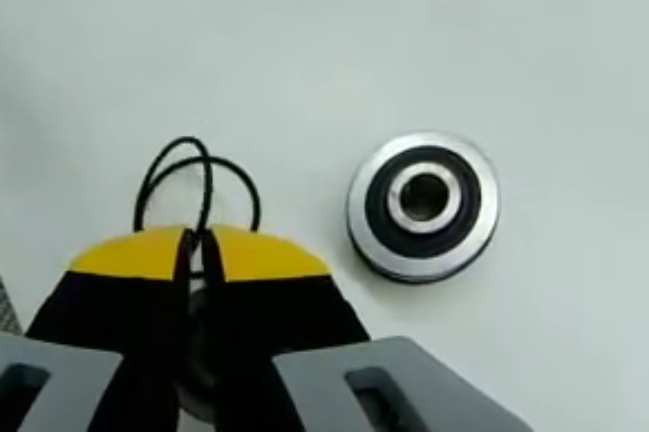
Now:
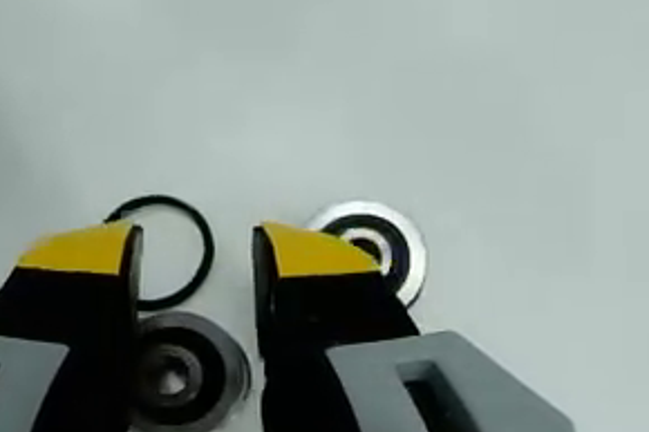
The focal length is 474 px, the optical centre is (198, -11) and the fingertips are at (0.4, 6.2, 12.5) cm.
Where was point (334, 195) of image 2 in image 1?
[392, 130]
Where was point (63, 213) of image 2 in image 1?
[101, 195]
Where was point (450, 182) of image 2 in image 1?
[511, 103]
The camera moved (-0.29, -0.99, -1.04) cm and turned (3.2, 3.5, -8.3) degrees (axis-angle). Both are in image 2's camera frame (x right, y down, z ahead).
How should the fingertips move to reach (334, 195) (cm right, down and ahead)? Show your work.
Match in image 1: (392, 130)
Lens distortion: too large to triangulate
Depth by eye ≈ 15.1 cm
Right of the camera ≈ 4.8 cm
Down from the camera ≈ 7.3 cm
Offset = (right, down, depth) - fingertips = (4.8, 7.3, 15.1) - (0.4, 6.2, 12.5) = (4.4, 1.1, 2.6) cm
Would the fingertips close on that exact spot? no
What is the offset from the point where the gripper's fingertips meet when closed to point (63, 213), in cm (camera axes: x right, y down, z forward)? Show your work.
Match in image 1: (101, 195)
Lens distortion: too large to triangulate
Depth by eye ≈ 16.7 cm
Right of the camera ≈ -5.3 cm
Down from the camera ≈ 8.8 cm
Offset = (right, down, depth) - fingertips = (-5.3, 8.8, 16.7) - (0.4, 6.2, 12.5) = (-5.7, 2.6, 4.2) cm
Would the fingertips close on that exact spot? no
